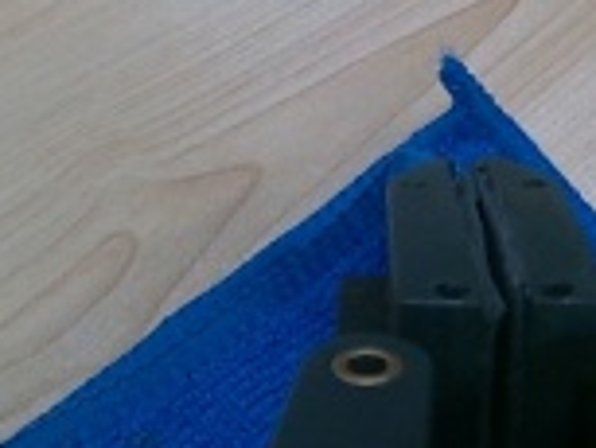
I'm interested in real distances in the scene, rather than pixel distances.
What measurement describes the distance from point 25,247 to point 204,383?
0.050 meters

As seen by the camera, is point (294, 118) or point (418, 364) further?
point (294, 118)

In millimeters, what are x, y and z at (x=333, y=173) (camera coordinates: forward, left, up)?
(156, -7, 9)

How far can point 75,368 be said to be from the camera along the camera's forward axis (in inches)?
5.49

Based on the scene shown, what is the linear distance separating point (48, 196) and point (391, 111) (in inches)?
2.55

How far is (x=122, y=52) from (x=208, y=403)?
0.082 m

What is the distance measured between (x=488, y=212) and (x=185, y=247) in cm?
6.5

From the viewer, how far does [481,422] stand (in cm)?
8.1

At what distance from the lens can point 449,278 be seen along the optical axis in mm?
84

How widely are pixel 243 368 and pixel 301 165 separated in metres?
0.048

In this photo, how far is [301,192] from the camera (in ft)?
0.506

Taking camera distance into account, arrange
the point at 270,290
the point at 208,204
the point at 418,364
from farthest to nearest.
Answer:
1. the point at 208,204
2. the point at 270,290
3. the point at 418,364

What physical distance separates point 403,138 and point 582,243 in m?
0.075

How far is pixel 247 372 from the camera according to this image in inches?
4.74

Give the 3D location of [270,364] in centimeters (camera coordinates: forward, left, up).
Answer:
(12.2, 0.3, -2.0)

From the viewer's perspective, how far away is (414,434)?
0.211 feet

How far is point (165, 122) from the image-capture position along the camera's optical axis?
162 millimetres

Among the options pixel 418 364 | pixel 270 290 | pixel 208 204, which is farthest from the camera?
pixel 208 204

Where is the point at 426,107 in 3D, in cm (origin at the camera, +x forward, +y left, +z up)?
(16.4, -2.6, 2.3)

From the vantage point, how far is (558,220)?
94mm

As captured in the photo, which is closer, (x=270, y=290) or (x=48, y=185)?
(x=270, y=290)

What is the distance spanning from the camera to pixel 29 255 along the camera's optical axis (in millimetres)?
149
